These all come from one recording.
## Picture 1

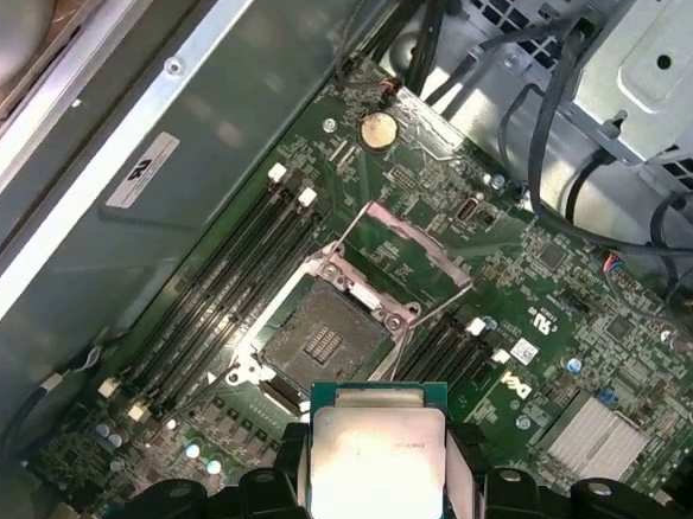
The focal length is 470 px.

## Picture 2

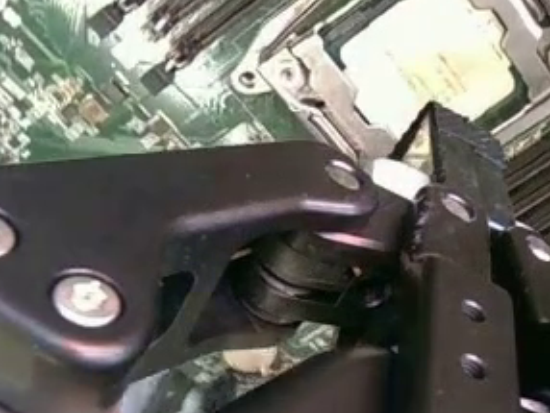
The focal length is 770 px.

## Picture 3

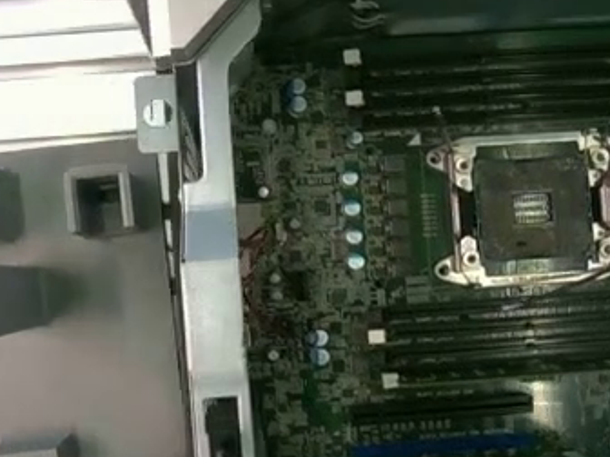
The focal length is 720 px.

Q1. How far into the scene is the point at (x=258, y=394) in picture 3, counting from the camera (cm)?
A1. 35.4 centimeters

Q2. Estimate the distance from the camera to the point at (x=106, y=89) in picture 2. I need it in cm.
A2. 24.5 centimeters

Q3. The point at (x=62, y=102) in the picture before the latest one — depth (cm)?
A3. 24.9 centimeters

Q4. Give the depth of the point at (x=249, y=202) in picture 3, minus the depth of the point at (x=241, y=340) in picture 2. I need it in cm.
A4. 22.3 centimeters

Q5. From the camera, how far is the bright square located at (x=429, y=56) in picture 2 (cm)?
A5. 22.1 centimeters

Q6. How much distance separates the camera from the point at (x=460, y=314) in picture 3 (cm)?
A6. 36.4 centimeters

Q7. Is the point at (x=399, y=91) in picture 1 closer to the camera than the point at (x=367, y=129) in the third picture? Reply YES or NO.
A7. YES

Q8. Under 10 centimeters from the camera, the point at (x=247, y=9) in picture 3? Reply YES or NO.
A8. NO

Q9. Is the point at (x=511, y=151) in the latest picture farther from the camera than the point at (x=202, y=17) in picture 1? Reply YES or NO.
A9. YES

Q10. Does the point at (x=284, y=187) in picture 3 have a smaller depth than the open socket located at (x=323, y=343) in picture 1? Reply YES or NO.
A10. NO

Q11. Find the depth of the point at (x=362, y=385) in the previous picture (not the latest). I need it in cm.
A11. 8.4 centimeters

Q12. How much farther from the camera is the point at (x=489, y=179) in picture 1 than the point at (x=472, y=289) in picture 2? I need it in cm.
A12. 17.2 centimeters

